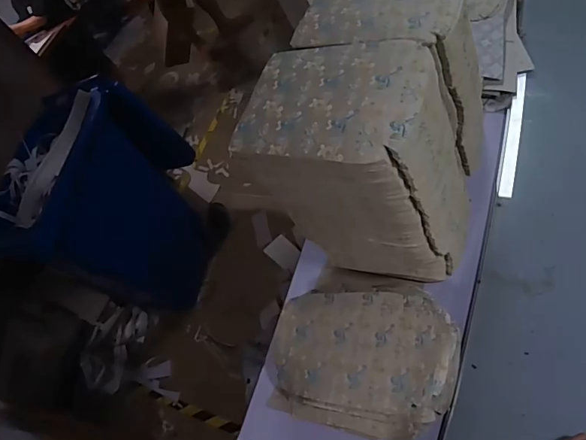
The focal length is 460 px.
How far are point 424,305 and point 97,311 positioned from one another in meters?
1.97

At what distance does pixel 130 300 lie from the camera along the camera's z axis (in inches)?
85.29

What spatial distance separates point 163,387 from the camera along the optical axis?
74.76 inches

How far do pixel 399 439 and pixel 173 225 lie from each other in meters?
1.60

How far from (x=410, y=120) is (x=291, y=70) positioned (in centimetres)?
18.0

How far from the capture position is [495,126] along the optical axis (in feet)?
2.57

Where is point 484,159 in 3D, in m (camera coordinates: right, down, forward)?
(0.323, -0.106, 0.736)

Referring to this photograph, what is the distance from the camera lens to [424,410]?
59.0 cm

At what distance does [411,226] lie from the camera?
55.7 cm

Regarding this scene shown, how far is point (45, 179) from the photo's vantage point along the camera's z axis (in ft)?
5.15

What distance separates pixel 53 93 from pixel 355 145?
1817 millimetres

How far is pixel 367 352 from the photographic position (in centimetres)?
61.9

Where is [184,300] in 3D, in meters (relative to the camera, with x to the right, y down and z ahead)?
(-0.487, 0.347, 1.997)

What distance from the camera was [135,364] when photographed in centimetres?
206.7

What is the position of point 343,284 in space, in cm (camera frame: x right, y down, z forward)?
(7.8, 10.0, 71.5)

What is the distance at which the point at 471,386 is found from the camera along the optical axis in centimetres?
58.3
